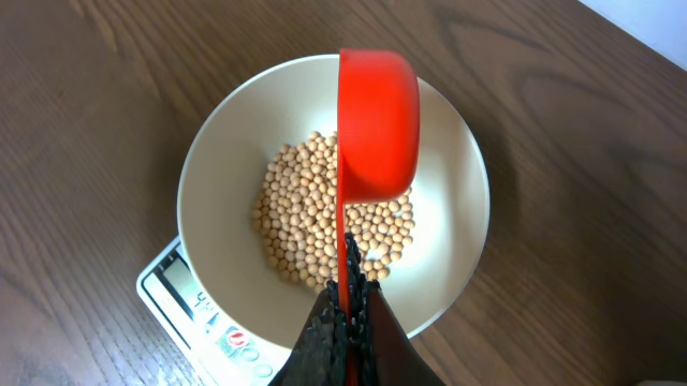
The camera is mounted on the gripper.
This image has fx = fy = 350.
Question: Depth check: which is nearer the camera, pixel (359, 355) or pixel (75, 49)?
Answer: pixel (359, 355)

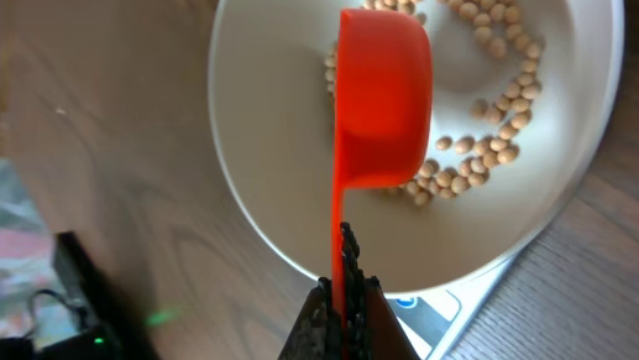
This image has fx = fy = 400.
Question: Depth check: which is nearer the camera, pixel (172, 275) or pixel (441, 280)?
Answer: pixel (441, 280)

